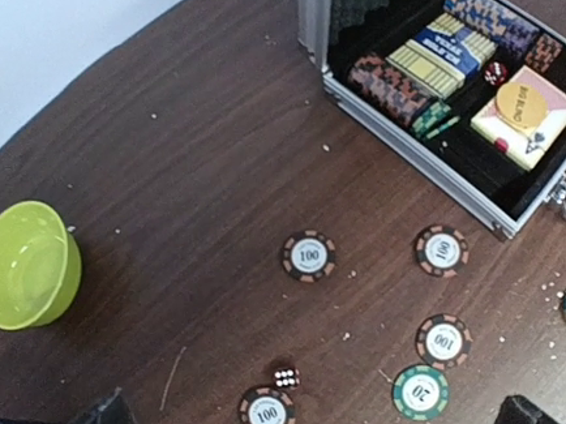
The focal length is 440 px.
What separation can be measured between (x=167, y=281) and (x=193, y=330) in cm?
4.8

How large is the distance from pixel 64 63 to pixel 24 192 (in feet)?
0.520

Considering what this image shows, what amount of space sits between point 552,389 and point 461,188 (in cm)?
17.1

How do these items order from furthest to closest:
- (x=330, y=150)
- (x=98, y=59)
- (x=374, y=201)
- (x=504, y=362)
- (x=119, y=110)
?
(x=98, y=59) > (x=119, y=110) > (x=330, y=150) > (x=374, y=201) > (x=504, y=362)

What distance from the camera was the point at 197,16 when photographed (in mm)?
476

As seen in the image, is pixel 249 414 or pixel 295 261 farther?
pixel 295 261

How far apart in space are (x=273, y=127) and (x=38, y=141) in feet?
0.903

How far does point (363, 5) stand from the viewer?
349 millimetres

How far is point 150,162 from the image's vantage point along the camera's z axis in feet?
1.322

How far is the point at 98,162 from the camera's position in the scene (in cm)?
41.5

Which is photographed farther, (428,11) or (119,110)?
(119,110)

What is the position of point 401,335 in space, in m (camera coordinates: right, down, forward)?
(0.086, 0.091, 0.306)

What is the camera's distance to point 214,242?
0.360m

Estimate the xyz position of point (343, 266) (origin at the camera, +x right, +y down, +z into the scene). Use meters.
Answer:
(0.046, 0.042, 0.334)

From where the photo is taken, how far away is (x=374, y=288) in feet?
1.058

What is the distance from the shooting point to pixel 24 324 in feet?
1.000

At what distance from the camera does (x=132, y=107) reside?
43.5 cm

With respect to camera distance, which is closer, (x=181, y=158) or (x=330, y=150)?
(x=330, y=150)

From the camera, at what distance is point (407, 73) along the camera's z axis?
0.366 metres

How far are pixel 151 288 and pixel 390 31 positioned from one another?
1.010 feet

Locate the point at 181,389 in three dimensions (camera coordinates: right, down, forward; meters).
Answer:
(-0.080, 0.138, 0.317)

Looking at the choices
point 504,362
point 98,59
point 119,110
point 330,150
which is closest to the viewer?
point 504,362

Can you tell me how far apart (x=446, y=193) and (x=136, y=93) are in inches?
12.92
